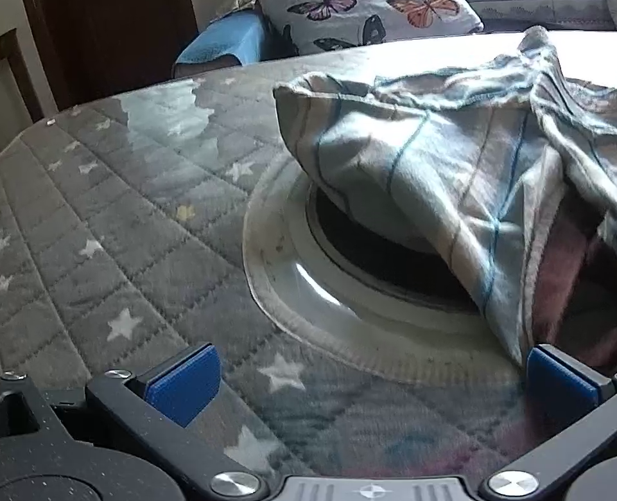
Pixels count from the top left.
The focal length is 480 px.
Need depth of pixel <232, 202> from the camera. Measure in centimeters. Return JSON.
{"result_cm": 33.6}
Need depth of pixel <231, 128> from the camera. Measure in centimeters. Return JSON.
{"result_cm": 43.7}
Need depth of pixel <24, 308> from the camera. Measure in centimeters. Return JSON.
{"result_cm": 28.6}
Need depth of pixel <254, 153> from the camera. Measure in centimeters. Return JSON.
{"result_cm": 38.5}
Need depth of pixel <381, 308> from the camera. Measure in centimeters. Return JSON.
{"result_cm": 22.9}
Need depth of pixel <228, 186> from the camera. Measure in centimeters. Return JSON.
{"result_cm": 35.4}
